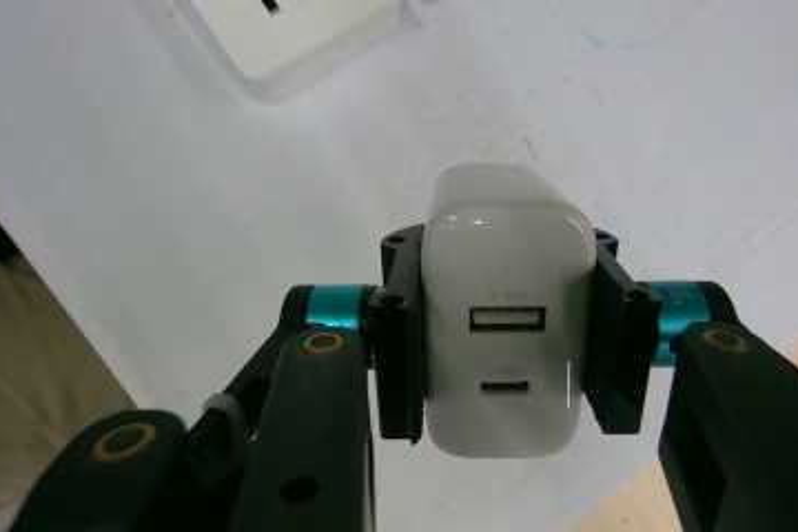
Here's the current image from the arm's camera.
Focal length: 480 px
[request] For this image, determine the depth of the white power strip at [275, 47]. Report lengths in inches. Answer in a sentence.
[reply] The depth is 8.6 in.
